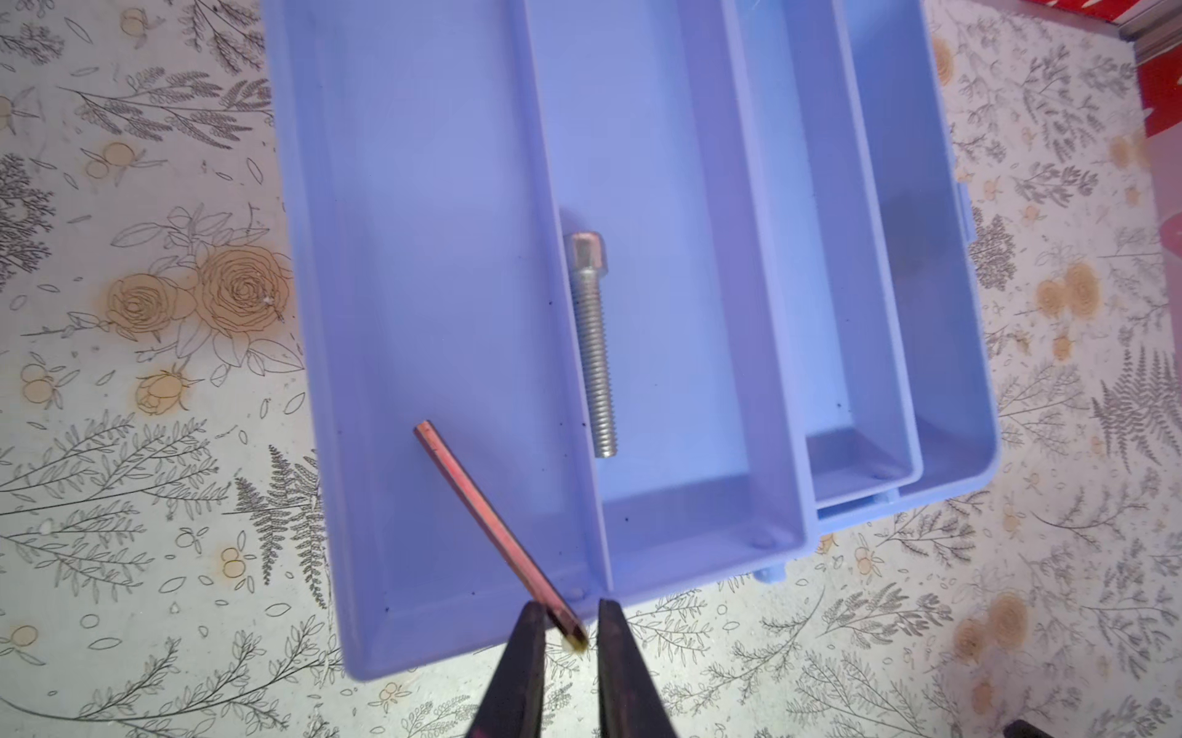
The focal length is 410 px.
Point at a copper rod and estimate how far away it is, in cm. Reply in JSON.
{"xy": [564, 621], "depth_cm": 10.2}
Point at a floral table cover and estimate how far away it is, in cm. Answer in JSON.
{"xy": [982, 611], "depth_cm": 29.7}
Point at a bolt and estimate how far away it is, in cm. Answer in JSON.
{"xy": [585, 244], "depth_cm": 11.6}
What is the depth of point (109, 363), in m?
0.19
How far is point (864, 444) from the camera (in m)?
0.18
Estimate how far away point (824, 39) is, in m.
0.18
